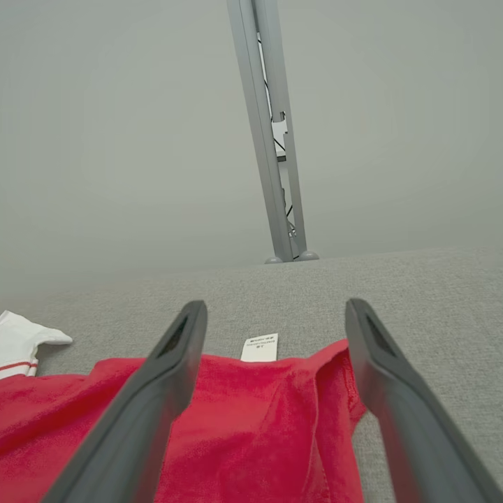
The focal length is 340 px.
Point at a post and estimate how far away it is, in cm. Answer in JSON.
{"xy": [268, 140], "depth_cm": 60.9}
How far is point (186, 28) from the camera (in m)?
0.53
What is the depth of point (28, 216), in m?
0.73
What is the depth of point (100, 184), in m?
0.68
